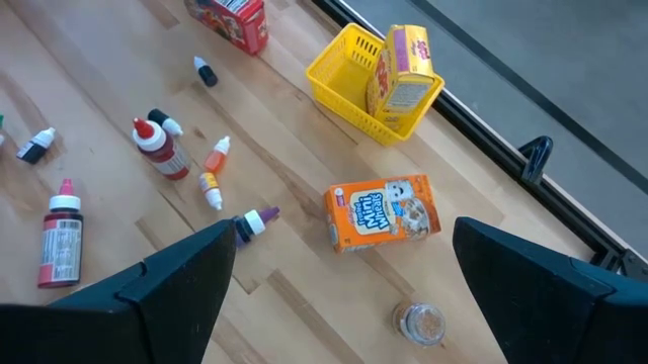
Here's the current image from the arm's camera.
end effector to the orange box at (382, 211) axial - 245 mm
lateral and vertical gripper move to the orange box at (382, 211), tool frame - Right 57 mm, down 112 mm
